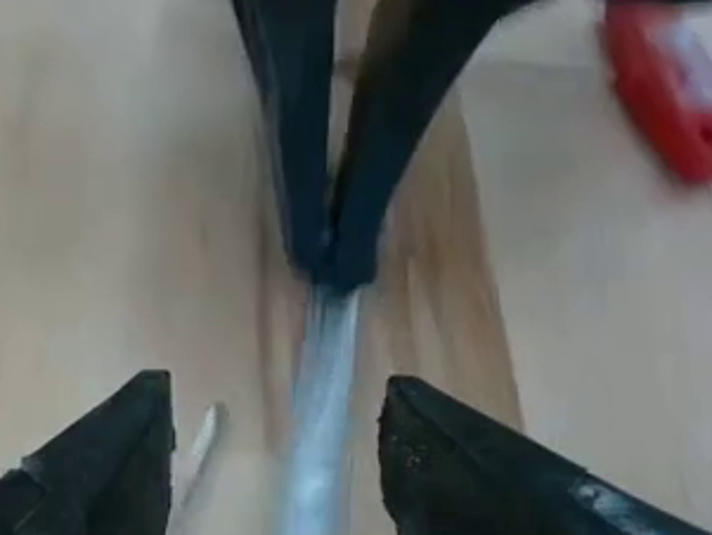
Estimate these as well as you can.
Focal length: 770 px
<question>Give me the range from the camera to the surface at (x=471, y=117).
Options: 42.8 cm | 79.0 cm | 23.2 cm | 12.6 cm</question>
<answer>23.2 cm</answer>
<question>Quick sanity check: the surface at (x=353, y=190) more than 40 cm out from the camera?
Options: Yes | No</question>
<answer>No</answer>
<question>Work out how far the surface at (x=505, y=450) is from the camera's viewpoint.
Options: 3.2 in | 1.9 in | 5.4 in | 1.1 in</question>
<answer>3.2 in</answer>
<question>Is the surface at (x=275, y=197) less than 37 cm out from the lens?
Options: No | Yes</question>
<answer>Yes</answer>
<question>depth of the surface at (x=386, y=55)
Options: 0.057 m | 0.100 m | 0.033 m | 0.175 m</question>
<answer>0.175 m</answer>
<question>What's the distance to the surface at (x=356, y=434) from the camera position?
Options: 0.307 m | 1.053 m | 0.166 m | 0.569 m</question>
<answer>0.166 m</answer>
